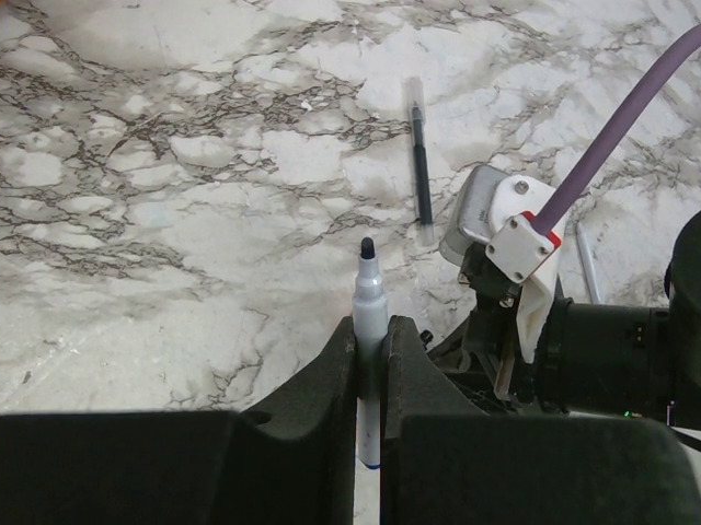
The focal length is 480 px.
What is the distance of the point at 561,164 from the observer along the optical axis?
429 mm

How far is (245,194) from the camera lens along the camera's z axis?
326 mm

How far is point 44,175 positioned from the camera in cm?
29.1

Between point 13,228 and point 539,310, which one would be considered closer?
point 539,310

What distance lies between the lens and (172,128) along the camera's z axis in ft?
1.053

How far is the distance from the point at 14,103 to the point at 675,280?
34.9 cm

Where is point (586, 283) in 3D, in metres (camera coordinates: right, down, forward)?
(0.212, 0.019, 0.405)

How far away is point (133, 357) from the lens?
0.926 ft

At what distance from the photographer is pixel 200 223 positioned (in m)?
0.312

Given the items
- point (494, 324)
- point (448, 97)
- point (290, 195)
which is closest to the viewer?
point (494, 324)

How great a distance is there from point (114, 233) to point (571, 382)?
0.873 ft

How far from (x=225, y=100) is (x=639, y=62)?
46.3cm

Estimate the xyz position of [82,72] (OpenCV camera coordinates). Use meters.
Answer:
(-0.165, -0.118, 0.312)

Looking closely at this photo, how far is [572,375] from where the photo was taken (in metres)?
0.211

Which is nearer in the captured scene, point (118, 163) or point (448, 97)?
point (118, 163)

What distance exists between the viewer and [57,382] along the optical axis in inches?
10.56

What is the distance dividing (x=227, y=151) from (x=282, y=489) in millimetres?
308

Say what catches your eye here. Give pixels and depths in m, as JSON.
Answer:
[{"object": "white pen", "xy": [369, 286], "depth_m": 0.115}]
